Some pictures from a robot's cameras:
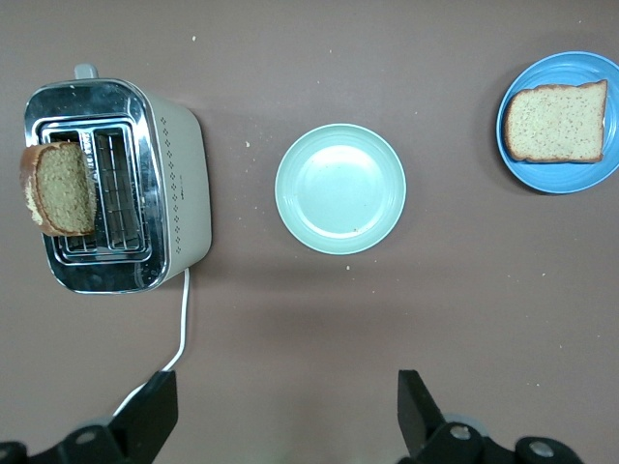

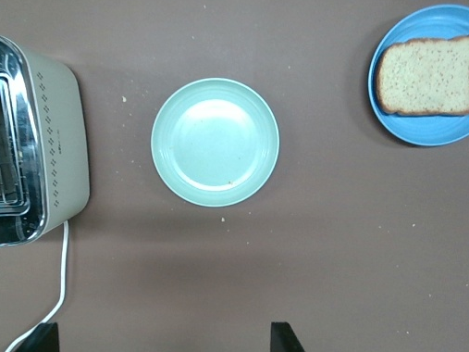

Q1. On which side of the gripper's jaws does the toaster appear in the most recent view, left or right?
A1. Left.

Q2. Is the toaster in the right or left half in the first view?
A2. Left.

